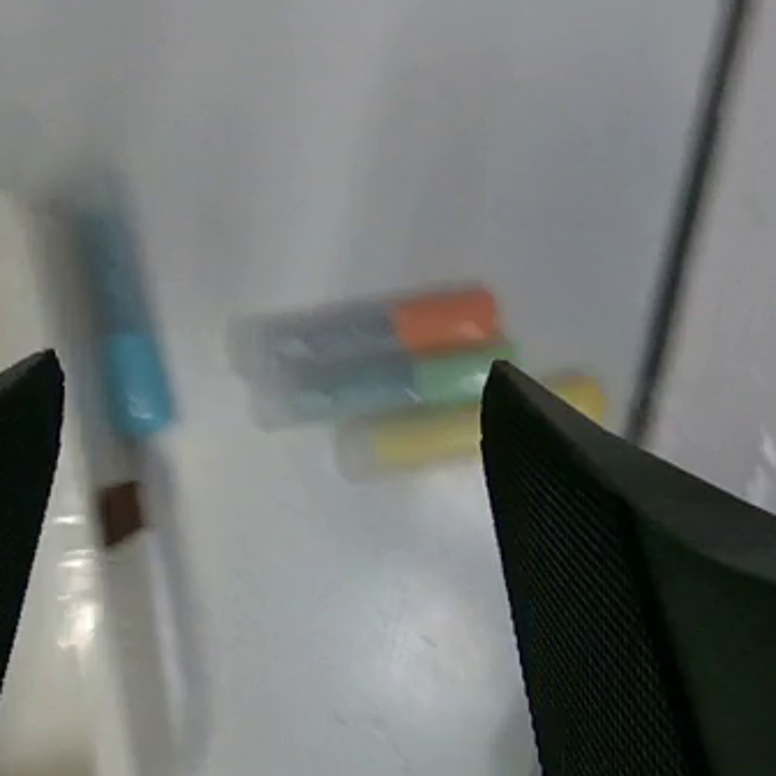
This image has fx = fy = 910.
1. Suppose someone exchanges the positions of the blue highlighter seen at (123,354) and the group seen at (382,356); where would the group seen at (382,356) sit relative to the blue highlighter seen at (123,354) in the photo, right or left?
left
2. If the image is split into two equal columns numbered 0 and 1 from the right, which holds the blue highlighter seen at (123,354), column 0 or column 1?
column 1
